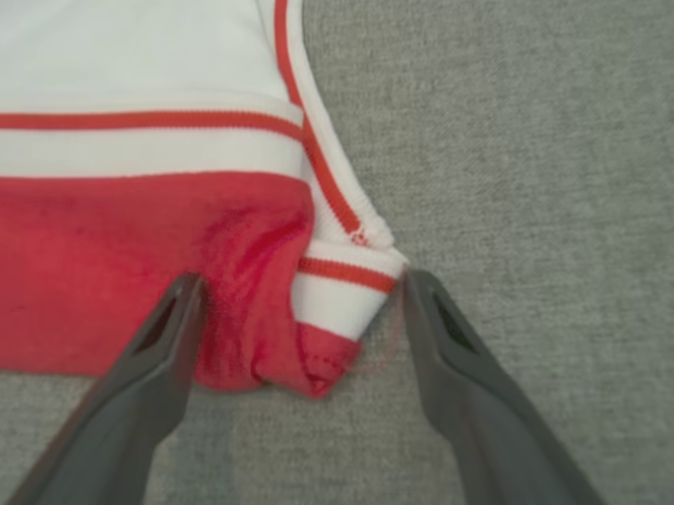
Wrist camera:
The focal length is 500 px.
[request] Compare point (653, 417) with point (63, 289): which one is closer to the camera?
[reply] point (653, 417)
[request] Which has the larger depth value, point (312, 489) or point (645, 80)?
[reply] point (645, 80)
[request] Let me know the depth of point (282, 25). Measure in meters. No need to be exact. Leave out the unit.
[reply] 0.13
